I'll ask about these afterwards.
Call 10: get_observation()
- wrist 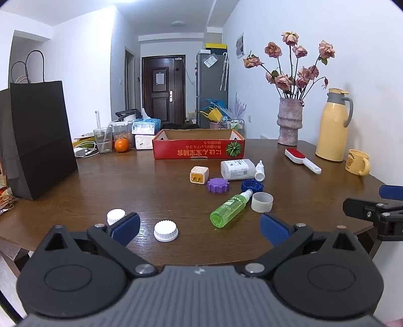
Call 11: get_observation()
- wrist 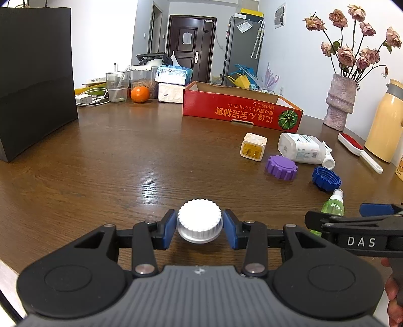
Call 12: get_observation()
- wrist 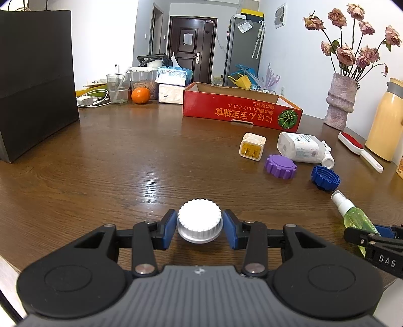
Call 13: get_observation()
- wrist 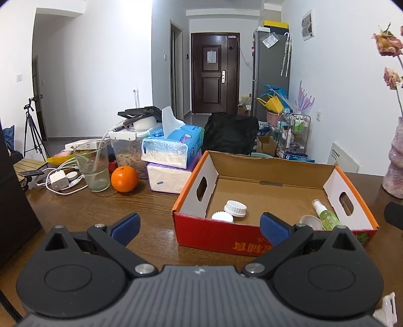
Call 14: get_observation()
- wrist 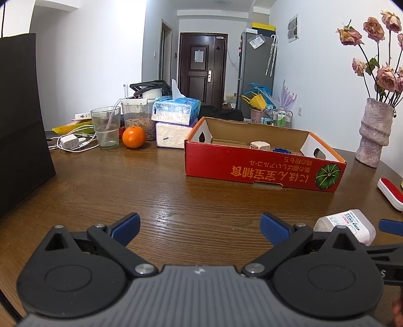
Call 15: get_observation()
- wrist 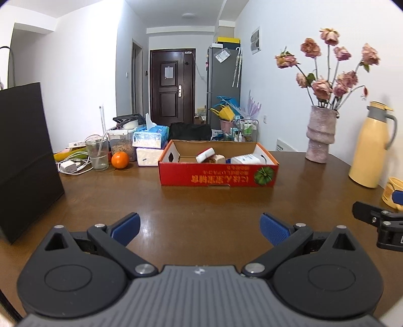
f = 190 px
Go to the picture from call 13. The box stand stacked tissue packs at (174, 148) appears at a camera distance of 14.3in.
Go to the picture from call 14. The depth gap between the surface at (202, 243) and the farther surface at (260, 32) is 85.2in.
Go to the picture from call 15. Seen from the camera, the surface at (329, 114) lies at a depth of 24.1in.
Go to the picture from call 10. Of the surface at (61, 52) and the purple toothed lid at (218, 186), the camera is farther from the surface at (61, 52).
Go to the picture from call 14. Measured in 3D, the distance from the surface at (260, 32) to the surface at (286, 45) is 27.7in.
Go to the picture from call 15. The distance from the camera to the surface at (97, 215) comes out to 14.8in.
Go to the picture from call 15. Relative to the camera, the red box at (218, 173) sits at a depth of 19.7in.
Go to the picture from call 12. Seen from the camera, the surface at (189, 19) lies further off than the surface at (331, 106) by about 118.0in.
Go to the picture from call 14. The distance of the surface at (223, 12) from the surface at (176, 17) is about 44.4in.
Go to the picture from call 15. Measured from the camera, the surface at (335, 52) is 16.8in away.
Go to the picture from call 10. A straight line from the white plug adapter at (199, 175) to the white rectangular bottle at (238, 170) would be 4.1in long.
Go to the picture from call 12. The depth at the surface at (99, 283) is 1.8in.
